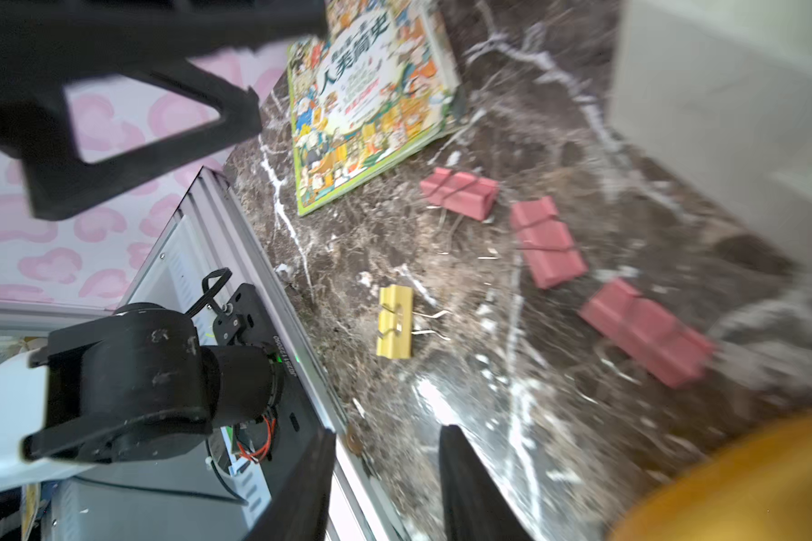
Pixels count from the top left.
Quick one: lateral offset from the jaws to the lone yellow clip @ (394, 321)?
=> 0.8 centimetres right
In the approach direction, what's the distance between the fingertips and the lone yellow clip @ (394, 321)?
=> About 12.6 centimetres
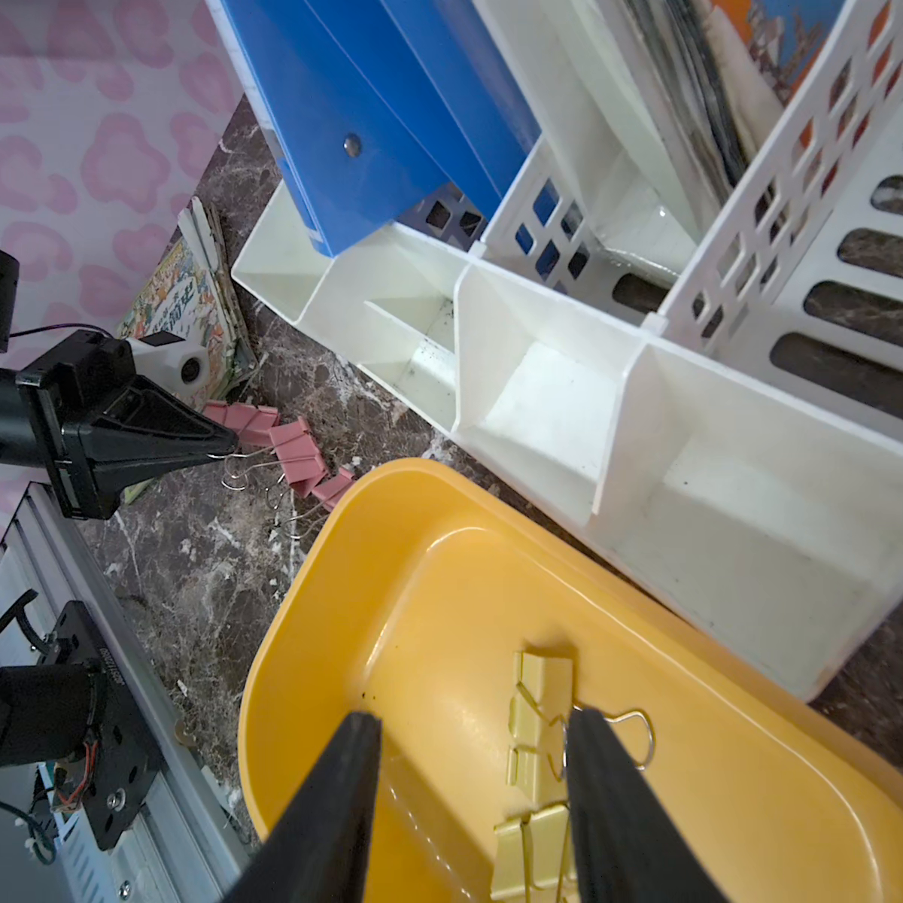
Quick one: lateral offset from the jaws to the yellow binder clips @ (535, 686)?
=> 3.0 centimetres right
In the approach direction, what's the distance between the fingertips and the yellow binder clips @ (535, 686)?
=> About 9.1 centimetres
